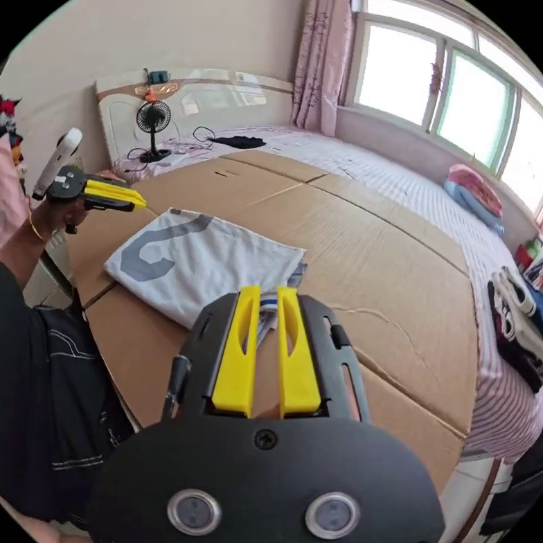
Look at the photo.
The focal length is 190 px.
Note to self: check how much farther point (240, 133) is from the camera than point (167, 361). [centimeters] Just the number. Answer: 132.3
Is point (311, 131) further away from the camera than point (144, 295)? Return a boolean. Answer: True
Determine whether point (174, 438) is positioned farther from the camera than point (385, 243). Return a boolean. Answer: False
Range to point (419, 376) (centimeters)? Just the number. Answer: 25.7
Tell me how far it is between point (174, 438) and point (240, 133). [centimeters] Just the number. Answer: 205.6
